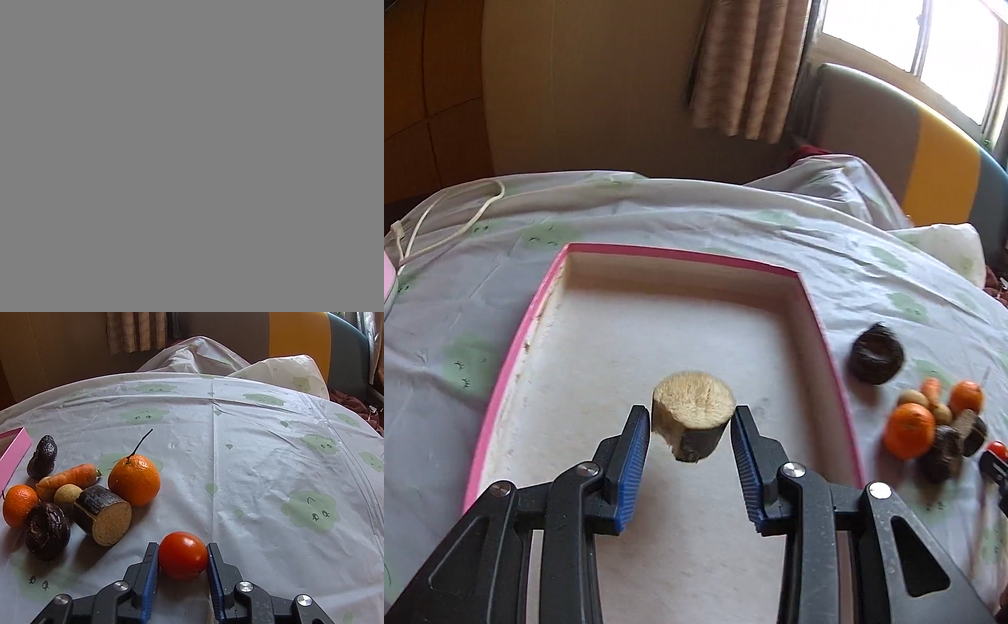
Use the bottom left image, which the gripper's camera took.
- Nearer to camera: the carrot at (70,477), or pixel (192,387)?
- The carrot at (70,477) is nearer.
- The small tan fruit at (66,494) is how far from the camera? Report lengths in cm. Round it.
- Looks like 13 cm.
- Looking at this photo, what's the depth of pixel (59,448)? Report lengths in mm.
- Somewhere near 210 mm.
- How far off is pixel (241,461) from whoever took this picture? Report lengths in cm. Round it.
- It's 19 cm away.
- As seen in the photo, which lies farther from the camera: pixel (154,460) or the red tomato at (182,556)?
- I'd go with pixel (154,460).
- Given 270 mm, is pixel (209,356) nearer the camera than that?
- no
